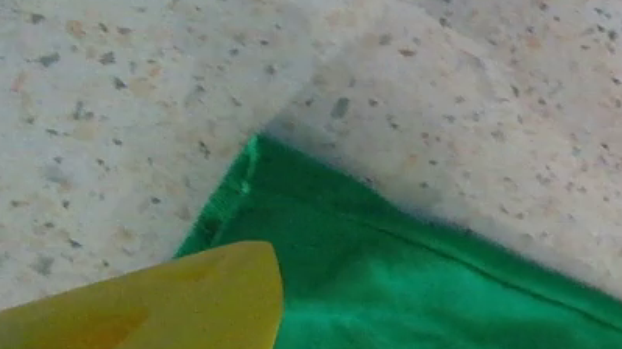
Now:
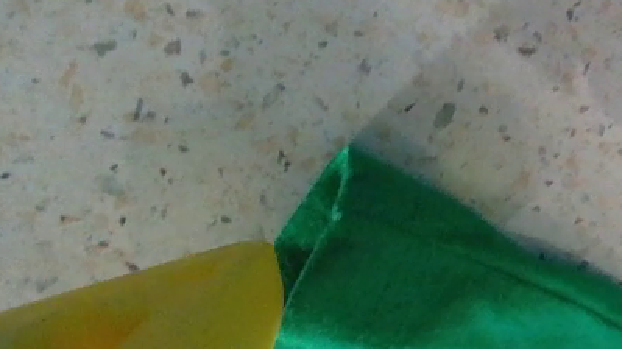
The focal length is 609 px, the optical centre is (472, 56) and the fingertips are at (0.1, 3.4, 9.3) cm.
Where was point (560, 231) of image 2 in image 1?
[445, 203]
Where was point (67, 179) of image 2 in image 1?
[17, 171]
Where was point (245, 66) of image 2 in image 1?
[169, 72]
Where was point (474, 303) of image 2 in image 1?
[369, 261]
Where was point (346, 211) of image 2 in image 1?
[254, 185]
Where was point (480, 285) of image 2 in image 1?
[374, 246]
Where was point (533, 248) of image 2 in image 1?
[423, 218]
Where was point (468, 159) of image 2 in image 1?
[362, 144]
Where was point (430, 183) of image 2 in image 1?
[330, 165]
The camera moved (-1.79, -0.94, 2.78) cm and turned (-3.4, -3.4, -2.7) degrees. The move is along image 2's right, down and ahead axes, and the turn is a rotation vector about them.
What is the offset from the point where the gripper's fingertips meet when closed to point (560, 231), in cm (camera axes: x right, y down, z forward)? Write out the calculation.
Match in image 1: (445, 203)
Lens distortion: small
With the camera's turn undone = (445, 203) rotated by (3.4, 3.4, 2.7) degrees = (475, 165)
Disparity in x = 475 - 560 = -85 px
Pixels from centre = 475 - 472 = 3 px
Depth = (focal length · move right - pixels from centre · move ahead) / disparity = (609 · (-1.79) - 3 · 2.78) / (-85) = (-1090.11 - 8.34) / (-85) = -1098.45 / (-85) = 12.9 cm
Right of the camera = (x - centre x) · depth / focal length = (560 - 472) · 12.9 / 609 = 1.9 cm
Down from the camera = (y - centre y) · depth / focal length = (231 - 56) · 12.9 / 609 = 3.7 cm
From the fingertips = (right, down, depth) - fingertips = (1.9, 3.7, 12.9) - (0.1, 3.4, 9.3) = (1.8, 0.3, 3.6) cm
Would closing now pinch that exact spot? no
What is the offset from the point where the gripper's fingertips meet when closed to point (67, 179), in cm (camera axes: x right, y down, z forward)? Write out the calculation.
Match in image 1: (17, 171)
Lens distortion: small
With the camera's turn undone = (17, 171) rotated by (3.4, 3.4, 2.7) degrees = (71, 110)
Disparity in y = 110 - 179 = -69 px
Pixels from centre = 110 - 56 = 54 px
Depth = (focal length · move down - pixels from centre · move ahead) / disparity = (609 · (-0.94) - 54 · 2.78) / (-69) = (-572.46 - 150.12) / (-69) = -722.58 / (-69) = 10.5 cm
Right of the camera = (x - centre x) · depth / focal length = (67 - 472) · 10.5 / 609 = -7.0 cm
Down from the camera = (y - centre y) · depth / focal length = (179 - 56) · 10.5 / 609 = 2.1 cm
From the fingertips = (right, down, depth) - fingertips = (-7.0, 2.1, 10.5) - (0.1, 3.4, 9.3) = (-7.1, -1.3, 1.2) cm
Would closing now pinch that exact spot? no
